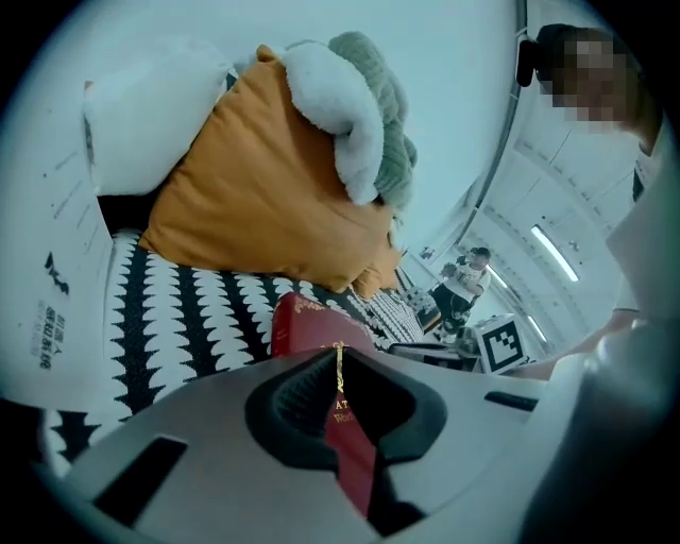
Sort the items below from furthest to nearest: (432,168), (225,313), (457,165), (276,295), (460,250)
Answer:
(460,250), (457,165), (432,168), (276,295), (225,313)

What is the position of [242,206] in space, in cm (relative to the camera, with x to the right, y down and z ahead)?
(-13.4, -8.9, 19.1)

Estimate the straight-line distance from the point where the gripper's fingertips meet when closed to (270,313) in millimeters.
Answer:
192

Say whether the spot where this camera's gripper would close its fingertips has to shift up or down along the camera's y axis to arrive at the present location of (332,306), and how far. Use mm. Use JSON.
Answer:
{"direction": "down", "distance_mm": 36}

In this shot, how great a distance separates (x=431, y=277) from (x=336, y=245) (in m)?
1.63

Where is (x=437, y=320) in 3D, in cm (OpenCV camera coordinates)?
(79.9, 40.7, 118.6)

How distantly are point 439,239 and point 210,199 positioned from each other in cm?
393.2

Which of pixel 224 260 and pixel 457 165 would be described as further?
pixel 457 165

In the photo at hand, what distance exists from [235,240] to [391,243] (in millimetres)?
563

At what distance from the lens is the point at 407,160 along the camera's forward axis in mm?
262

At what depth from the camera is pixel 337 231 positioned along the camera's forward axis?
0.32m

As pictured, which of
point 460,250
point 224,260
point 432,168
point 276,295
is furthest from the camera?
point 460,250

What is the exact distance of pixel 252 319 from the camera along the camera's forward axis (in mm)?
222

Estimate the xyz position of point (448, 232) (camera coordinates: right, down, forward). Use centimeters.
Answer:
(242.4, -88.3, 315.7)

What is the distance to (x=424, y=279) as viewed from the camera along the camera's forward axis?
64.99 inches

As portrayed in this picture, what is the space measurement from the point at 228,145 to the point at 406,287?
1354mm

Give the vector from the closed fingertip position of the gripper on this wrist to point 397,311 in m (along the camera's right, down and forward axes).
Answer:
(0.317, 0.178, 0.761)

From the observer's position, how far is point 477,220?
3213 mm

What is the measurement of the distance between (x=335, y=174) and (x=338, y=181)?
0.044ft

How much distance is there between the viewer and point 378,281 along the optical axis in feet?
2.24

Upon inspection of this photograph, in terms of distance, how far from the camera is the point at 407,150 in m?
0.34

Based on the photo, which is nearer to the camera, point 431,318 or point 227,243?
point 227,243

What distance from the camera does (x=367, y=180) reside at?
0.23 meters

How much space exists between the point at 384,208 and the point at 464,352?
33.4cm

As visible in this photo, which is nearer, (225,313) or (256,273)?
(225,313)

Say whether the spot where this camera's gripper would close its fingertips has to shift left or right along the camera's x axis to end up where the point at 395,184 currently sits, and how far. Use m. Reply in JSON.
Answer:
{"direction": "right", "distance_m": 0.101}

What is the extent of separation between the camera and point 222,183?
16.1 cm
